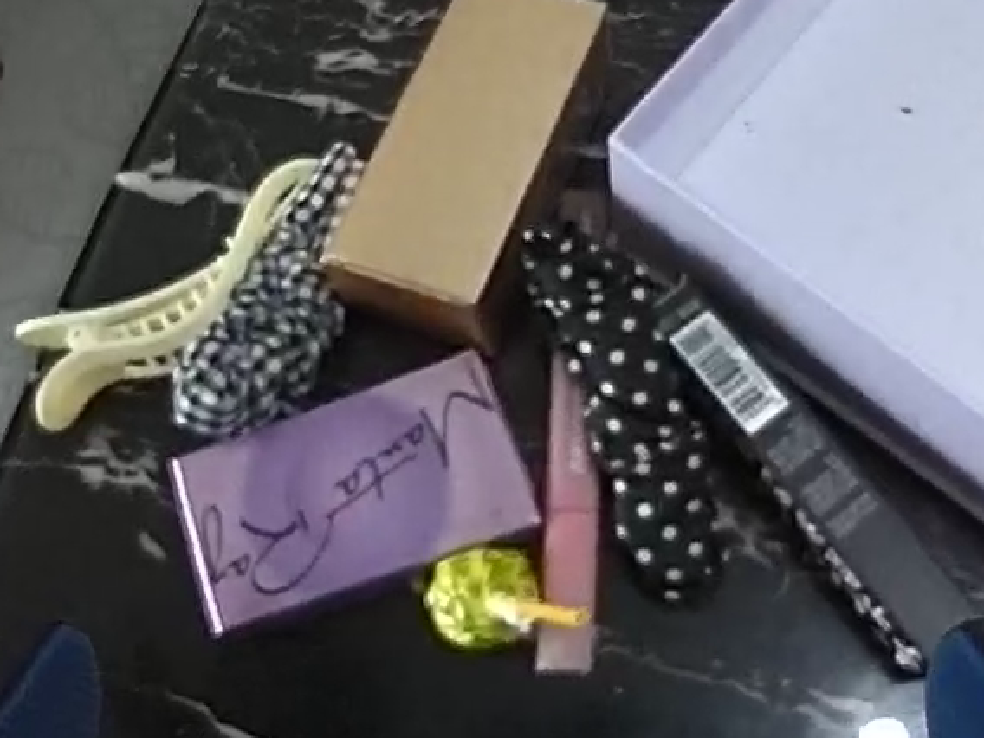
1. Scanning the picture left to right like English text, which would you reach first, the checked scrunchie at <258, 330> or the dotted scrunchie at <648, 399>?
The checked scrunchie.
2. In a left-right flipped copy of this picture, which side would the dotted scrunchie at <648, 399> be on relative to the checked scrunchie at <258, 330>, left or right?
Left.
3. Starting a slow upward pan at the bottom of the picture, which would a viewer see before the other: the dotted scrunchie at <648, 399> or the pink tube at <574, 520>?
The pink tube.
